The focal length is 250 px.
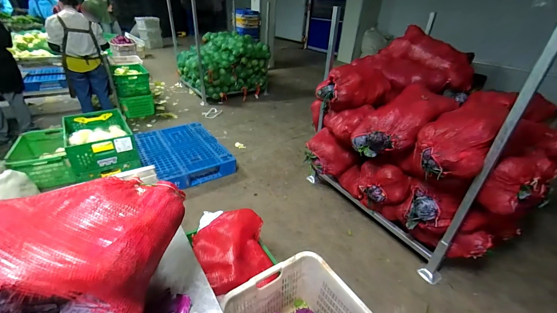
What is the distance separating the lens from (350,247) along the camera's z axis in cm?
183.5

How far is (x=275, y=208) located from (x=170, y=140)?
135.5 centimetres

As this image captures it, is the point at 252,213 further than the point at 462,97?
No

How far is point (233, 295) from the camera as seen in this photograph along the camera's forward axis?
856 millimetres

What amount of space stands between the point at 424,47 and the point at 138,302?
2.089 meters

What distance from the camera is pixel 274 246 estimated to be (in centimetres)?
182.0

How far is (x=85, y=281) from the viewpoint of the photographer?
1.408 feet

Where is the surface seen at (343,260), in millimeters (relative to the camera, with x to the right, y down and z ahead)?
(413, 662, 1605)

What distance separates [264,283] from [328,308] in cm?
28.9

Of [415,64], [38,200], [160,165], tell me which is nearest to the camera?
[38,200]

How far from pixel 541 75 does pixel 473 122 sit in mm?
266

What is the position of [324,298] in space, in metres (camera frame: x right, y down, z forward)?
(0.182, 0.564, 1.003)

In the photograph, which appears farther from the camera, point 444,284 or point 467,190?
point 444,284

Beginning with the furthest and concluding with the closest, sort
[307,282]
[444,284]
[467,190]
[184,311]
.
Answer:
[444,284] > [467,190] > [307,282] > [184,311]

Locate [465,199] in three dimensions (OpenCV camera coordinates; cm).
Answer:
(92.0, 21.3, 124.9)

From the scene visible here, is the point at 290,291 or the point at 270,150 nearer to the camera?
the point at 290,291

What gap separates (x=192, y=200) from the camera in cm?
206.0

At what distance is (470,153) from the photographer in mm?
1118

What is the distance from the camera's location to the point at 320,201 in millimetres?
2058

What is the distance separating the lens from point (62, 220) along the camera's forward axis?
1.541ft

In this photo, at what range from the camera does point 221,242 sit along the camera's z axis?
111.7 centimetres

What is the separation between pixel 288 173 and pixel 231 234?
1.327 metres

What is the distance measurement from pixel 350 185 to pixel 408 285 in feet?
2.342
